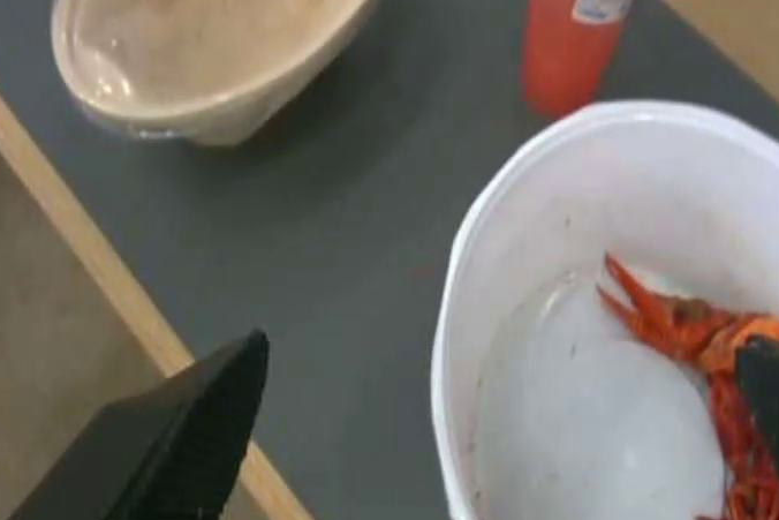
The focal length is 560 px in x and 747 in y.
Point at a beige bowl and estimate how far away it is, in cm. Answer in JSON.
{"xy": [211, 28], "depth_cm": 36.2}
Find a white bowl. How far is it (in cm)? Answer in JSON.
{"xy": [706, 165], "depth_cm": 29.9}
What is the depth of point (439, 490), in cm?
30.6
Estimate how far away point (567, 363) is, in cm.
33.3
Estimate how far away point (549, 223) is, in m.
0.31
